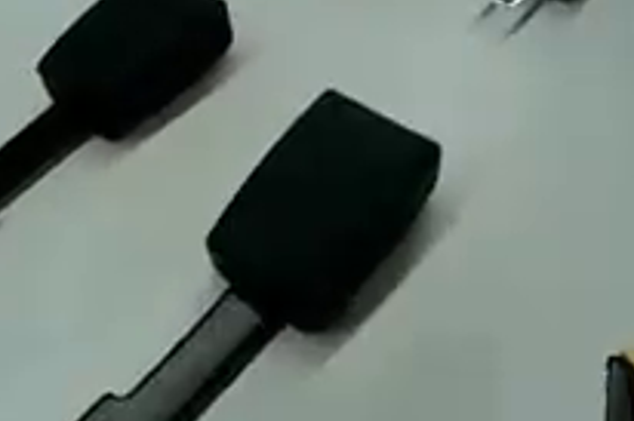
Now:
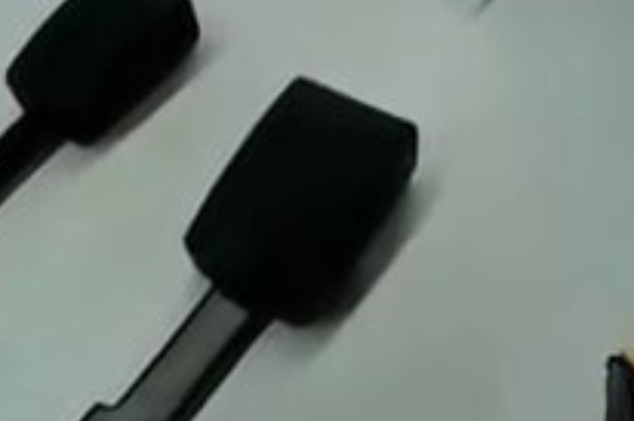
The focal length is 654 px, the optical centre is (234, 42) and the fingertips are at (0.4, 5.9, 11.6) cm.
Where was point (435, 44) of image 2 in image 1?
[462, 67]
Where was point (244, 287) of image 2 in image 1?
[260, 291]
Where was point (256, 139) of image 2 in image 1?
[283, 148]
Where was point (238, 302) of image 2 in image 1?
[253, 305]
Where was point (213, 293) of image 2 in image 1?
[230, 294]
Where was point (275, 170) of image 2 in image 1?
[299, 179]
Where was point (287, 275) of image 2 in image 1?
[303, 282]
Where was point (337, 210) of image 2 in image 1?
[356, 222]
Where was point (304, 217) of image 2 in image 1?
[324, 228]
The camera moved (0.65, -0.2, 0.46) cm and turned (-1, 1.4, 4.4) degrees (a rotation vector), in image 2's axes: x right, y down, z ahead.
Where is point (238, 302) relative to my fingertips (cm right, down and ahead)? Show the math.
Same point in image 1: (253, 305)
Lens distortion: too large to triangulate
Depth by eye ≈ 19.0 cm
Right of the camera ≈ 0.1 cm
Down from the camera ≈ 8.0 cm
From the fingertips = (right, down, depth) − fingertips = (0.1, 8.0, 19.0) − (0.4, 5.9, 11.6) = (-0.3, 2.1, 7.4) cm
Between the fingers? no
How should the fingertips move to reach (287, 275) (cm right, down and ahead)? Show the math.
Same point in image 1: (303, 282)
Lens distortion: too large to triangulate
Depth by eye ≈ 18.0 cm
Right of the camera ≈ 1.5 cm
Down from the camera ≈ 6.7 cm
From the fingertips = (right, down, depth) − fingertips = (1.5, 6.7, 18.0) − (0.4, 5.9, 11.6) = (1.1, 0.8, 6.4) cm
Between the fingers? no
